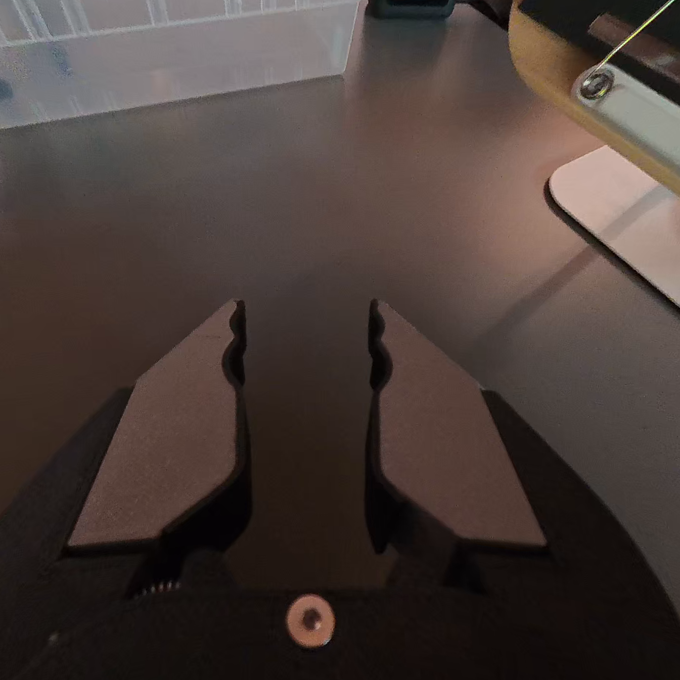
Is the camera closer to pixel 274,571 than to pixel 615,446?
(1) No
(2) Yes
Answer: 2
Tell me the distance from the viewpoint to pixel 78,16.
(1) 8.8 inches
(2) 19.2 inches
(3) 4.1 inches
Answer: 1
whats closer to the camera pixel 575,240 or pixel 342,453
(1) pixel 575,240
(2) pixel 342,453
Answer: 2
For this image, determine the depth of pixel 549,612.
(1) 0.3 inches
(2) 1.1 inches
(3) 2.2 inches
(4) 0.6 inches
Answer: 3
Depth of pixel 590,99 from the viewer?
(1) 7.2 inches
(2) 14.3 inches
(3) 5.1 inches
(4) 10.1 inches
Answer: 1
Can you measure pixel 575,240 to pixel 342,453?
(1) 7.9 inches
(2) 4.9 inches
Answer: 1
